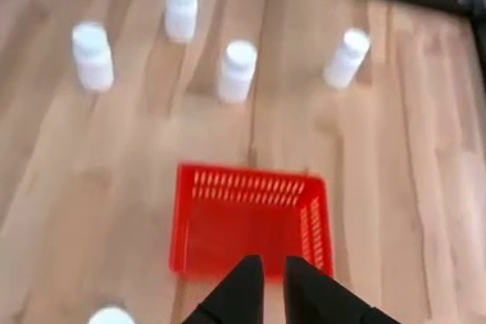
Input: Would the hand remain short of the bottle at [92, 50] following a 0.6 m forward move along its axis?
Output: No
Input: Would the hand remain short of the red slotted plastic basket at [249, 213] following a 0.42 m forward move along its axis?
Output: No
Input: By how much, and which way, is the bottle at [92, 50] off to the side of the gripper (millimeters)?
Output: 173 to the left
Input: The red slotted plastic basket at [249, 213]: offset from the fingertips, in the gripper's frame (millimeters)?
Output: 5 to the left, 115 down, 334 forward
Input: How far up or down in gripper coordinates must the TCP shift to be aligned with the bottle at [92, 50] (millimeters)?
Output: 55 up
